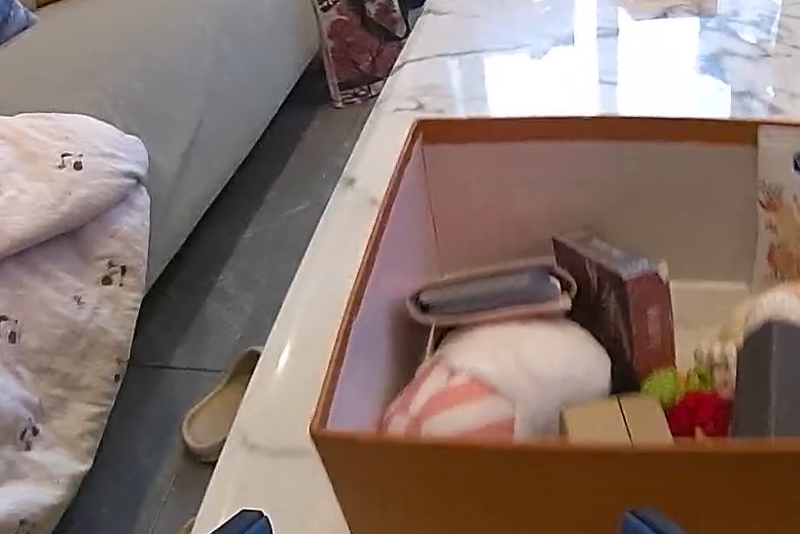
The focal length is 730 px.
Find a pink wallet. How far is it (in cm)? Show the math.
Location: (490, 296)
Endpoints: (408, 307), (575, 285)
Apparent span = √((575 − 408)² + (307 − 285)²) = 168 px
Physical span ≈ 7.9 cm
Distance from the camera = focal length × physical span / apparent span = 730 × 7.9 / 168 = 34.3 cm
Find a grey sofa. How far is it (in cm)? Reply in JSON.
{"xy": [139, 37], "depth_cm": 96.3}
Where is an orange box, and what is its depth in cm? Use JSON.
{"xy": [703, 505], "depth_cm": 22.5}
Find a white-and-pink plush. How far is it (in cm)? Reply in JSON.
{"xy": [500, 378], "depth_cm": 30.3}
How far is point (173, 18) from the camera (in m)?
1.023
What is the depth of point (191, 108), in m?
0.982
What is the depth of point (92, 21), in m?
1.013
